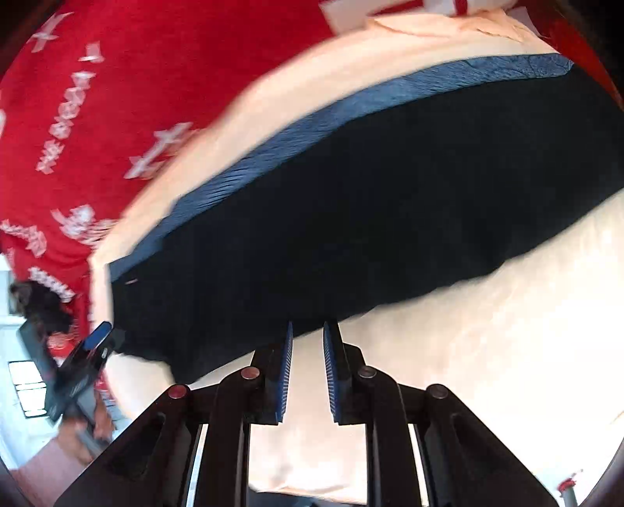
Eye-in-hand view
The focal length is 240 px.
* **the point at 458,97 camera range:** 11 centimeters
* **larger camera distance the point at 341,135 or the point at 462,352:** The point at 341,135
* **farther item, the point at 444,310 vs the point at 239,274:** The point at 239,274
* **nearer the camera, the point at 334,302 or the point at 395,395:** The point at 395,395
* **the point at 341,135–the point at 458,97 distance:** 9 centimeters
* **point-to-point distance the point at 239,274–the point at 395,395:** 14 centimeters
